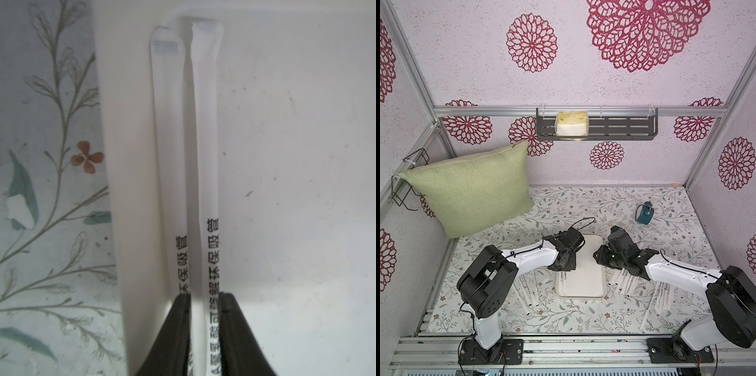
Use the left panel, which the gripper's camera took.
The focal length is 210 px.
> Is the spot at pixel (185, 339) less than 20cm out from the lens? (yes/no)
Yes.
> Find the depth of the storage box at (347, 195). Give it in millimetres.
From the lens, the storage box at (347, 195) is about 94mm away.
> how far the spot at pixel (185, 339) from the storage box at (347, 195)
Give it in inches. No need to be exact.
Measured point to point, the spot at pixel (185, 339) and the storage box at (347, 195) are 4in apart.
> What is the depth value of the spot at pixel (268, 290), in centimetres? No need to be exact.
The spot at pixel (268, 290) appears at a camera distance of 10cm.
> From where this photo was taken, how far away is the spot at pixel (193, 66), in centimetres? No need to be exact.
Relative to the camera, the spot at pixel (193, 66) sits at a depth of 9cm.
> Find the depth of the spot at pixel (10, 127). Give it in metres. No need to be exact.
Along the camera's viewing axis, the spot at pixel (10, 127) is 0.11m out.
